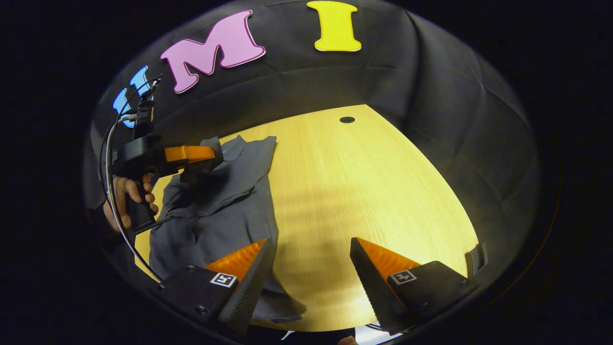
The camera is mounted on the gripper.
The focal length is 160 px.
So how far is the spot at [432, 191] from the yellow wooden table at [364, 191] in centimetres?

About 15.5 cm.

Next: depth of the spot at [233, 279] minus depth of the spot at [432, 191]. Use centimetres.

About -17.8 cm.

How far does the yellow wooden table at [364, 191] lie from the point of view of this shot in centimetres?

About 28.5 cm.

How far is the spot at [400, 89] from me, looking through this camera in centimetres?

About 41.6 cm.

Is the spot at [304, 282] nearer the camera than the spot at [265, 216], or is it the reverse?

The spot at [304, 282].

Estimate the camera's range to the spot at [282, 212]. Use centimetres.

About 29.2 cm.

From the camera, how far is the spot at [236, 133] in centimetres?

About 62.1 cm.

